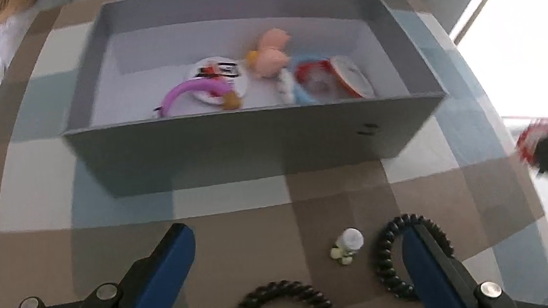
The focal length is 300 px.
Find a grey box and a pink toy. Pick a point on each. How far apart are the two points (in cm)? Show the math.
Grey box: at (143, 41), depth: about 17.1 cm
Pink toy: at (268, 59), depth: about 19.1 cm
Gap across the image: about 8.3 cm
Depth gap = 19.1 - 17.1 = 2.0 cm
Total distance = sqrt(gap across the image^2 + depth gap^2) = sqrt(8.3^2 + 2.0^2) = 8.5 cm
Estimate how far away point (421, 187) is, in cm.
18.5
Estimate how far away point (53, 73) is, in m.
0.175
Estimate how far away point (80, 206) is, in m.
0.137
